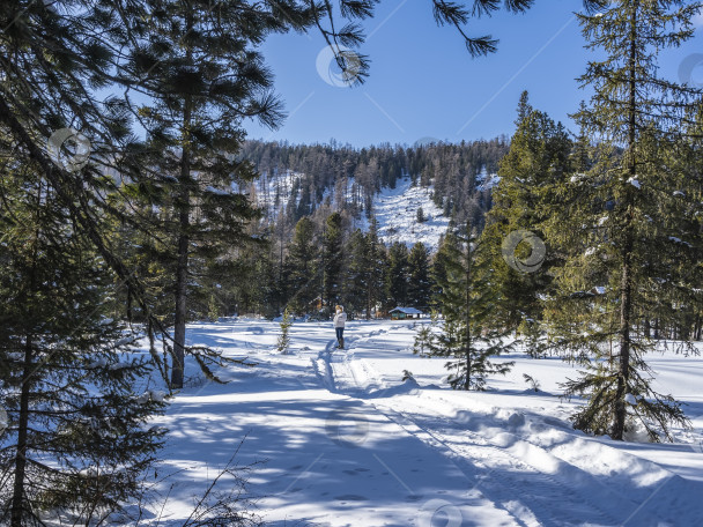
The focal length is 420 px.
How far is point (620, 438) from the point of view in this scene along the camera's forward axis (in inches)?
316

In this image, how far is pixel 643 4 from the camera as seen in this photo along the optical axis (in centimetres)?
762

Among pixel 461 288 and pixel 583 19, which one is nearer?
pixel 583 19

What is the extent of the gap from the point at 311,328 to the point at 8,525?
27.3 meters

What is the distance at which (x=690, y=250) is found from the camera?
26.8 ft

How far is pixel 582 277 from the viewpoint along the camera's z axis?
8.35 metres

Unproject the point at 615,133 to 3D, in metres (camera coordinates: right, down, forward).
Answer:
(4.81, -2.39, 8.11)

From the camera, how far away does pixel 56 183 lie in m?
2.45

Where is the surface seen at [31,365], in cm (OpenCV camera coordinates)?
(-347, 111, 428)

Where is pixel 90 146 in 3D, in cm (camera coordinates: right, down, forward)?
(-180, -81, 275)

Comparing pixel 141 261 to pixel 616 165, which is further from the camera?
pixel 141 261

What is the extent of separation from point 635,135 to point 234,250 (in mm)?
10805

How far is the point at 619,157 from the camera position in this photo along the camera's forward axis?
8.26 metres

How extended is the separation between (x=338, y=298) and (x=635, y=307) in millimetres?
46792

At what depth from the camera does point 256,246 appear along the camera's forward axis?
13.0 meters

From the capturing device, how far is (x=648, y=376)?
1416 cm

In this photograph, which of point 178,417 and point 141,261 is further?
point 141,261

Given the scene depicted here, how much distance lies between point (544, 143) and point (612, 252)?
17745 millimetres

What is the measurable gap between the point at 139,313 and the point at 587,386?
8448mm

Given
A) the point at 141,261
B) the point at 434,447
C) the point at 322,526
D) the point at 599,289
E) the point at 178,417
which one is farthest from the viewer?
the point at 141,261

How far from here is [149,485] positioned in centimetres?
479

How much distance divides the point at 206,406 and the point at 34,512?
4.46 metres

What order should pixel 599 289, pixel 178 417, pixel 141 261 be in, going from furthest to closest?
pixel 141 261 > pixel 599 289 > pixel 178 417
